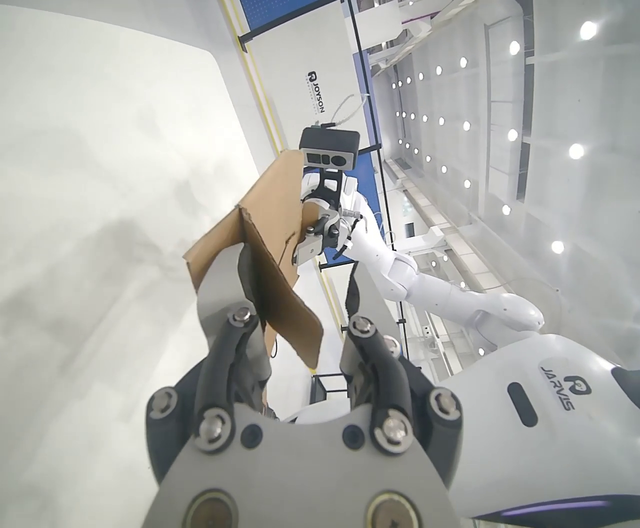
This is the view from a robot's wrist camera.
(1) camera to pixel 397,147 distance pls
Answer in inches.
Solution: 254.6 in or so.
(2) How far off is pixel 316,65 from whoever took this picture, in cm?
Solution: Estimated at 239.5 cm.
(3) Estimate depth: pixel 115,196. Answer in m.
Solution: The depth is 0.253 m.
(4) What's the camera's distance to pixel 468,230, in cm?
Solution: Close to 555.4 cm.
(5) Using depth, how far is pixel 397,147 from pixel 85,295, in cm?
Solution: Just about 759.6 cm.
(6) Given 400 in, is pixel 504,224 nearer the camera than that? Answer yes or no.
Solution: Yes
